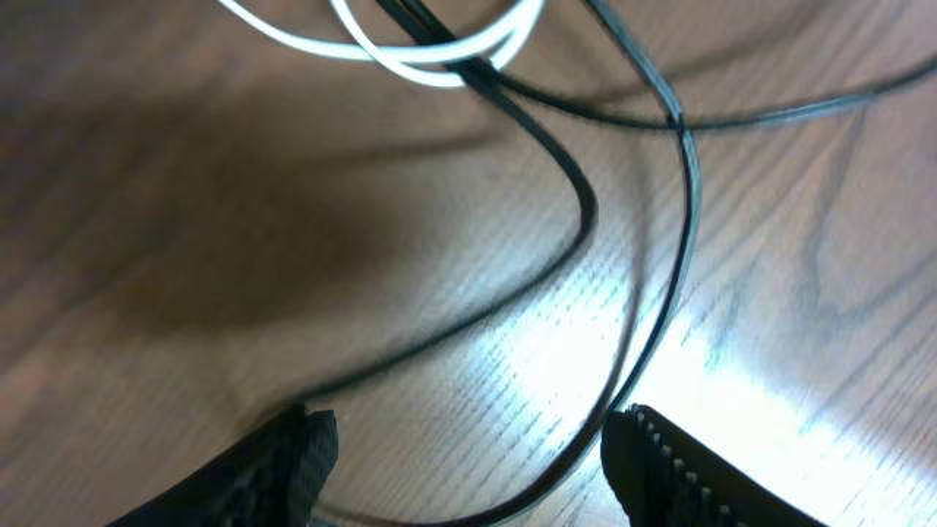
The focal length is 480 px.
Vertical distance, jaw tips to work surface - 3 inches.
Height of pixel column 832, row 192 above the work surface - 0 inches.
